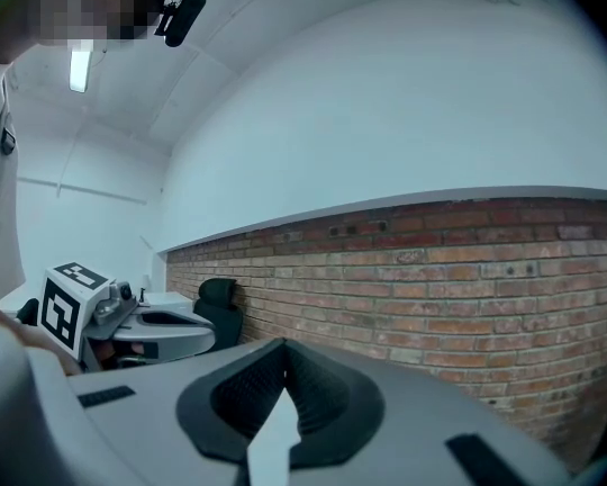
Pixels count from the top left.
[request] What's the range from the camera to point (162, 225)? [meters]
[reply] Its depth is about 1.688 m.
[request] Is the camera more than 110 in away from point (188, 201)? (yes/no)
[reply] no
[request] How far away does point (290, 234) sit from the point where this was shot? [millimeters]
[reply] 833 mm from the camera.
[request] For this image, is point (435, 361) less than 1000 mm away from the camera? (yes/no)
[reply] yes
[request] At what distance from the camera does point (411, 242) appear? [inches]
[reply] The depth is 21.7 in.
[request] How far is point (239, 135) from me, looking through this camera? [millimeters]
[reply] Roughly 962 mm from the viewpoint.
